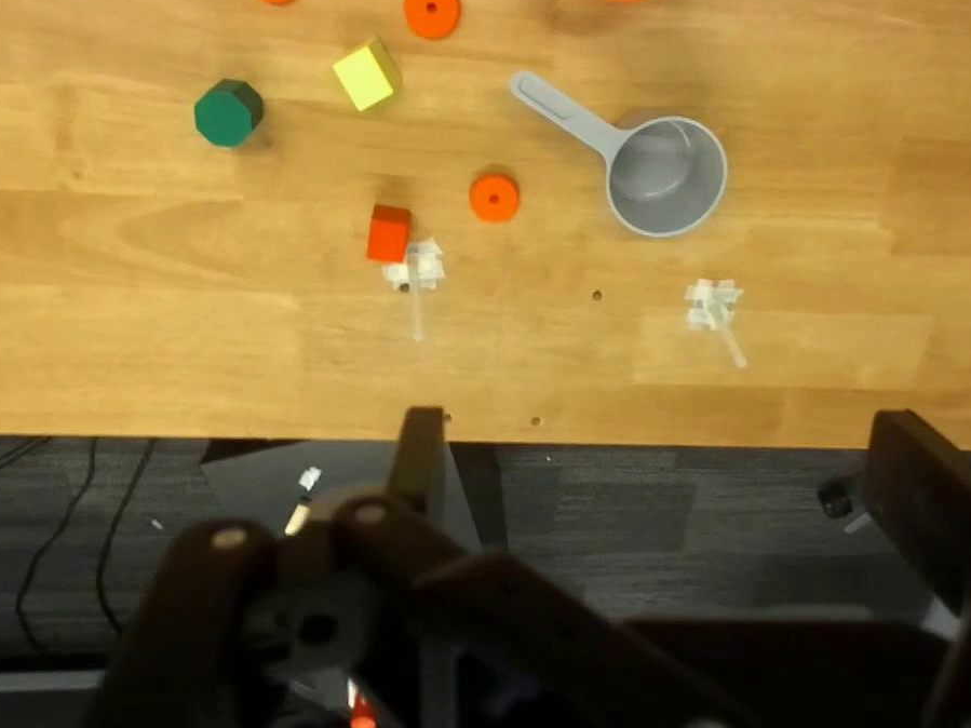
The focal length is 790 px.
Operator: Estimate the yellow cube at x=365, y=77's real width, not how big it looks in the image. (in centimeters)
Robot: around 3.8cm
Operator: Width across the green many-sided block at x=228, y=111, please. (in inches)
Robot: around 1.9in
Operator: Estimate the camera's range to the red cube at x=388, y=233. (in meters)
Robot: around 0.582m
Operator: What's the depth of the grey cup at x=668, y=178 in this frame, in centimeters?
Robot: around 60.8cm
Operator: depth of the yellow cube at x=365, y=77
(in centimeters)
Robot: around 53.5cm
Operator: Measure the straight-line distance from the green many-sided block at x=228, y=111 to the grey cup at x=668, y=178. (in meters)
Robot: around 0.321m
